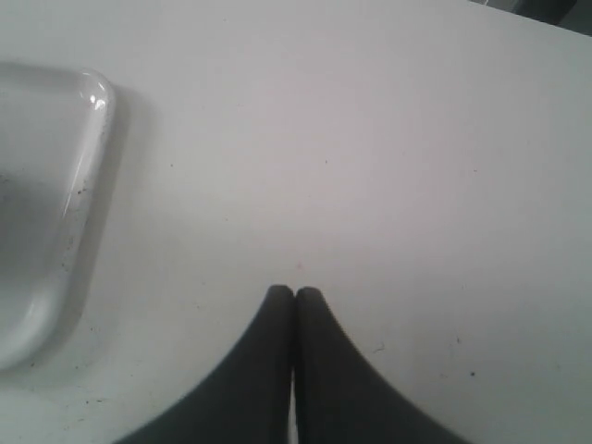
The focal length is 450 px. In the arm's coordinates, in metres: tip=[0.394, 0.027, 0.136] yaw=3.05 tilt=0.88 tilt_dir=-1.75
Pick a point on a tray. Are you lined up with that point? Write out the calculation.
Tray: at (56, 111)
Spot straight below the gripper: (256, 392)
Offset right in the image: about -0.138 m
Offset up in the image: about 0.164 m
Image right, in the arm's axes = (cos(yaw), sin(yaw)) = (cos(3.05), sin(3.05)) = (-0.996, 0.091)
Image up, in the arm's axes = (-sin(yaw), cos(yaw)) = (-0.091, -0.996)
Move = offset right * image right + offset up * image up = -0.138 * (-0.996, 0.091) + 0.164 * (-0.091, -0.996) = (0.123, -0.176) m
Target = tip + move = (0.394, 0.027) + (0.123, -0.176) = (0.517, -0.149) m
Distance to move = sqrt(0.123^2 + (-0.176)^2) = 0.215 m
Lined up (within 0.02 m)? 0.215 >= 0.02, so no
